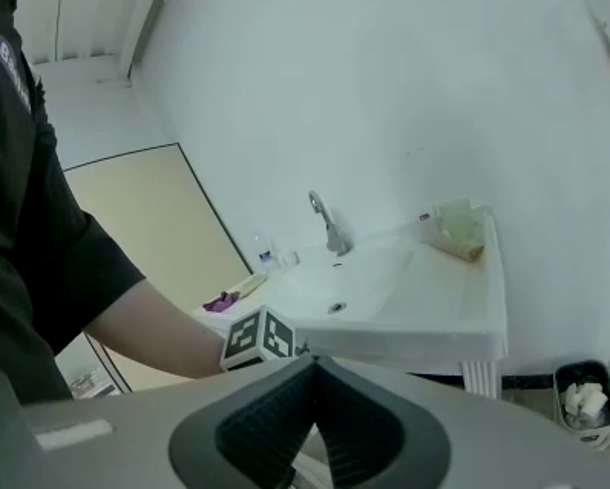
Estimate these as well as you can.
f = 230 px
- Where along the depth axis is the surface at column 508, row 71, counting from the camera (m)?
- ~0.38m
- How much distance separates the camera from the surface at column 242, row 232 (m)?
- ~1.35m
- Does the surface at column 486, row 359 appear closer to the camera than the surface at column 314, row 196 in this picture?
- yes
- What's the distance from my viewpoint to the surface at column 341, row 39 (m)?
- ~0.61m
- 1m: is the surface at column 380, row 126 farther than that from the camera?
- no
- Find the distance between the surface at column 475, row 224 and the camera. Measure in m.
- ~0.51m
- The surface at column 242, row 232 is how far from the surface at column 380, row 126 (m)?
- ~0.97m
